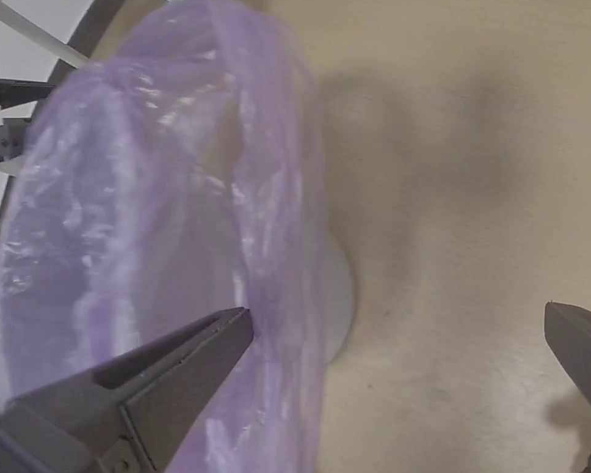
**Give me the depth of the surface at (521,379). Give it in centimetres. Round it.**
22 centimetres

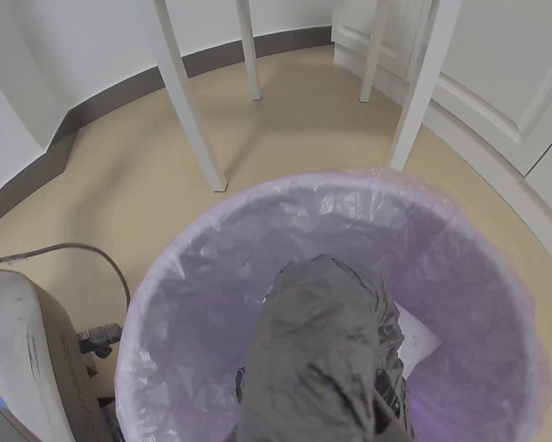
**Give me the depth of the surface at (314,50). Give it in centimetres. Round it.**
90 centimetres

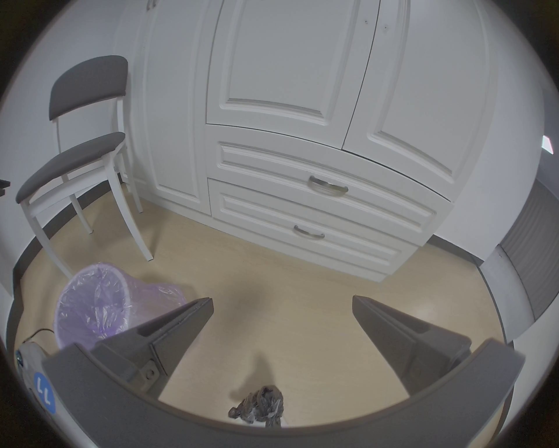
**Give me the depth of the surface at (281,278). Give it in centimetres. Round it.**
54 centimetres

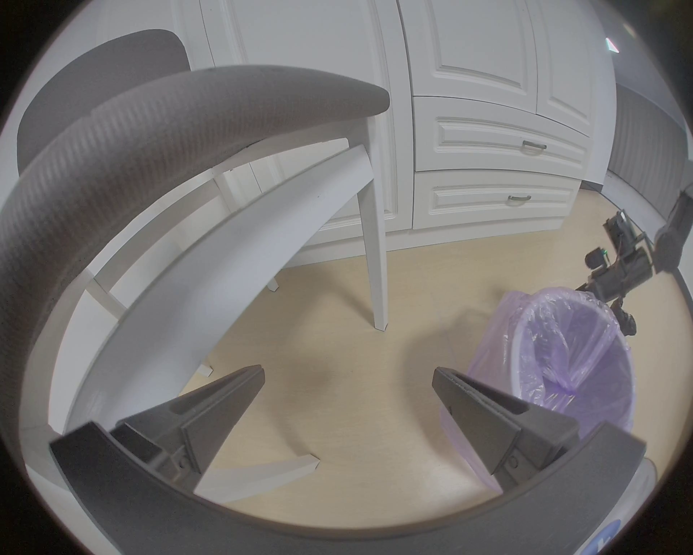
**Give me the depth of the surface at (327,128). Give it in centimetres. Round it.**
17 centimetres

